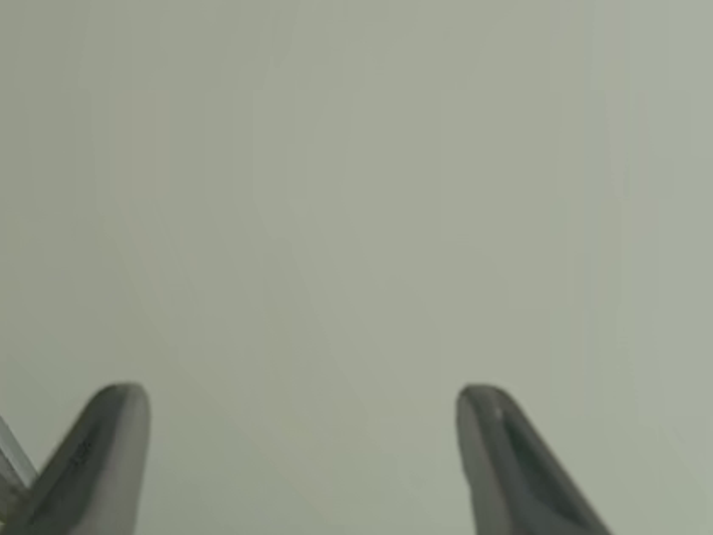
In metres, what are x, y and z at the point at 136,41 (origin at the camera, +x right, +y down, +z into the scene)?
(-0.168, -0.172, 0.652)

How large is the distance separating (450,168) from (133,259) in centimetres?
28.3

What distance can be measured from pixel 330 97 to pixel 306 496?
0.40 metres

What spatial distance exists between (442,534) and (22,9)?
24.46 inches

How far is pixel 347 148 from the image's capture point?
0.69m

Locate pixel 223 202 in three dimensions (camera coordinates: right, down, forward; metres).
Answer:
(-0.111, -0.053, 0.704)

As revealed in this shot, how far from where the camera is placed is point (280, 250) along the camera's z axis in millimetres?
722

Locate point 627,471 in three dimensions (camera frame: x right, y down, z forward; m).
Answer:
(0.268, 0.202, 0.814)

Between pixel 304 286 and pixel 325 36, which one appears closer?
pixel 325 36

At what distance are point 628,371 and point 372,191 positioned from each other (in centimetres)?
29.4

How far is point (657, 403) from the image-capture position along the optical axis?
78.2 centimetres

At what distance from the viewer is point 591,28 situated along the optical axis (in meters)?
0.65

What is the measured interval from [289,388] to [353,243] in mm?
158

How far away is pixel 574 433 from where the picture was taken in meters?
0.80

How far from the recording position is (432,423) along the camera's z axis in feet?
2.60

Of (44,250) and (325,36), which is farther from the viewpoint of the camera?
(44,250)

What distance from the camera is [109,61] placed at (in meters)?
0.66

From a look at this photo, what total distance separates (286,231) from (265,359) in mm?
128

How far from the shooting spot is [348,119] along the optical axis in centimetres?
67.7

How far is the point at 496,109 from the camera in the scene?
0.67m
